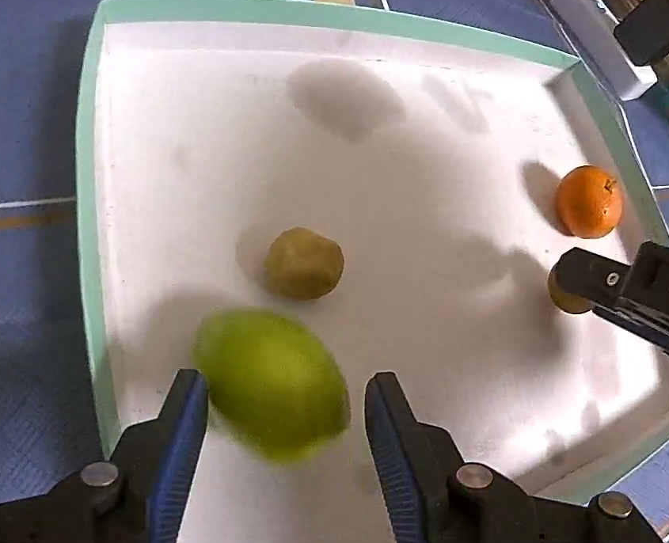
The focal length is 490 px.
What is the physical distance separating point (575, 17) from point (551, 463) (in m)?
0.373

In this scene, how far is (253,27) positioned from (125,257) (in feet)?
0.392

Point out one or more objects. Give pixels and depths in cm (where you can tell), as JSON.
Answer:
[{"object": "blurred green fruit", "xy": [270, 382], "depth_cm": 11.2}, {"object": "white tray", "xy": [96, 188]}]

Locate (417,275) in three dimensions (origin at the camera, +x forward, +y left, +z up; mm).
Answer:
(197, -34, -2)

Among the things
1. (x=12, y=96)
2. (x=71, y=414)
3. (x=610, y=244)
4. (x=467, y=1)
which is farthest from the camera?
(x=467, y=1)

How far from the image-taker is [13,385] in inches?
5.04

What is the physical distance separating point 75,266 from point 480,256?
0.549 feet

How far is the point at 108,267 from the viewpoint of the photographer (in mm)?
145

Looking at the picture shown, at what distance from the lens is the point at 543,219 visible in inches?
9.49

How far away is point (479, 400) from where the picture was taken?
0.188 metres

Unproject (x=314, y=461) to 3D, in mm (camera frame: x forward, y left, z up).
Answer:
(156, 6, -64)

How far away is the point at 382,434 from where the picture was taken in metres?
0.101

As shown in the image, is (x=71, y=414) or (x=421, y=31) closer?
(x=71, y=414)

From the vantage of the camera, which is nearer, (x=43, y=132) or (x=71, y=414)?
(x=71, y=414)

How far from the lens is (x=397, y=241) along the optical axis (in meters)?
0.200

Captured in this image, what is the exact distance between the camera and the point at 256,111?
19.7 centimetres

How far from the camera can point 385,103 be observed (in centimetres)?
22.7

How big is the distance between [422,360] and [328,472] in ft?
0.186
